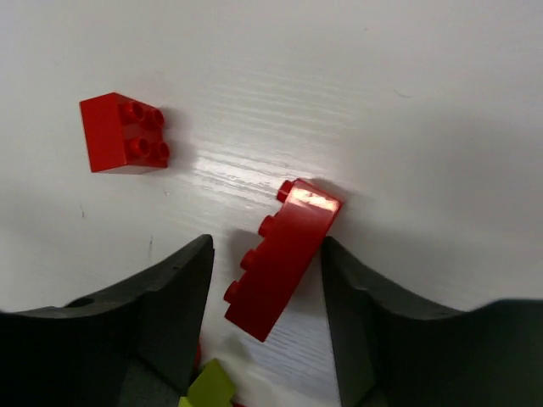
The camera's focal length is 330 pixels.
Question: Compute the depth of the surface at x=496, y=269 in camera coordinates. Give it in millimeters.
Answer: 135 mm

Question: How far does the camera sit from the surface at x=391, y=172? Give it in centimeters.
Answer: 14.3 cm

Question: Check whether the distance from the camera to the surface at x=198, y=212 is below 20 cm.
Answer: yep

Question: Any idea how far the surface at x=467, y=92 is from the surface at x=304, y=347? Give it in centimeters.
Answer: 13.2 cm

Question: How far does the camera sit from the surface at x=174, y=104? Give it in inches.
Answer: 6.5 in

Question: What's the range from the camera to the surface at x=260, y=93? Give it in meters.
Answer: 0.155 m

